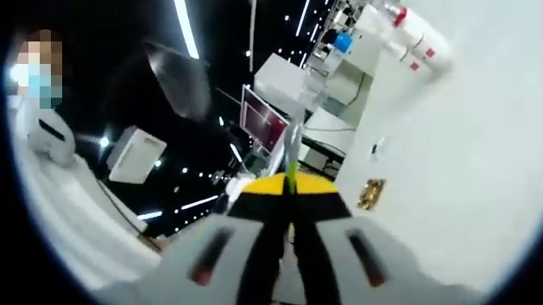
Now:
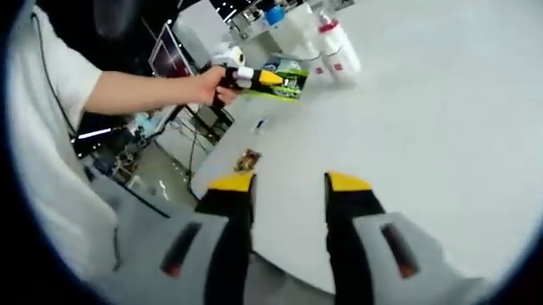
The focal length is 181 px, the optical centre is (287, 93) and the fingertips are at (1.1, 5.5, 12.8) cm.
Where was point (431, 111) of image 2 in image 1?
out of view
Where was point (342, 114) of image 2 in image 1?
[453, 101]
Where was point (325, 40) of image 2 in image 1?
[404, 31]
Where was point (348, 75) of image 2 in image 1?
[442, 57]
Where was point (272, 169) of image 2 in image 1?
[398, 194]
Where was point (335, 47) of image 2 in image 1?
[417, 33]
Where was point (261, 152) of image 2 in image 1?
[384, 178]
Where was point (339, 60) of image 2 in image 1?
[428, 45]
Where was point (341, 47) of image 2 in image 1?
[423, 31]
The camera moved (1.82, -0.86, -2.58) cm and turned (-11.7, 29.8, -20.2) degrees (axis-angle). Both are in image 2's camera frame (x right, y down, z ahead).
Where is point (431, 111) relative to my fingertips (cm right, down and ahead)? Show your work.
Match in image 1: out of view, so can't triangulate
Depth ~ 19.1 cm
Right of the camera ~ 19.8 cm
Down from the camera ~ 2.6 cm
Offset = (right, down, depth) - fingertips = (19.8, 2.6, 19.1) - (1.1, 5.5, 12.8) = (18.7, -2.9, 6.3) cm
Between the fingers? no
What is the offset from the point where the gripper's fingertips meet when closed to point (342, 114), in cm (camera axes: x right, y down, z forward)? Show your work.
Match in image 1: (453, 101)
Lens distortion: too large to triangulate
Depth ~ 30.7 cm
Right of the camera ~ 9.6 cm
Down from the camera ~ 3.7 cm
Offset = (right, down, depth) - fingertips = (9.6, 3.7, 30.7) - (1.1, 5.5, 12.8) = (8.5, -1.8, 17.9) cm
Between the fingers? no
